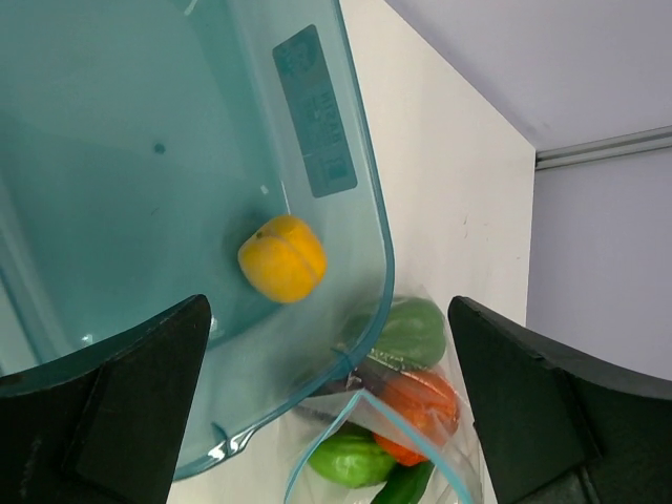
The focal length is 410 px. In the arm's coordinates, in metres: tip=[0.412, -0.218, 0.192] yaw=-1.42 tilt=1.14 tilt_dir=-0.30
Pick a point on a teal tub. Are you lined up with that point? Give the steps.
Teal tub: pixel (127, 158)
Spot straight below the gripper: (150, 298)
Offset right in the picture ≈ -0.020 m
Offset up in the picture ≈ 0.094 m
Picture right, in the arm's axes = (cos(yaw), sin(yaw)) = (cos(-1.42), sin(-1.42)) = (0.150, -0.989)
Picture up, in the arm's axes = (-sin(yaw), cos(yaw)) = (0.989, 0.150)
Move = offset right × picture right + offset up × picture up = -0.020 × (0.150, -0.989) + 0.094 × (0.989, 0.150) = (0.090, 0.034) m
Goal = tip + move = (0.412, -0.218) + (0.090, 0.034) = (0.502, -0.184) m
Distance to move = √(0.090² + 0.034²) = 0.096 m
Lined up (within 0.02 m)? 0.096 ≥ 0.02, so no
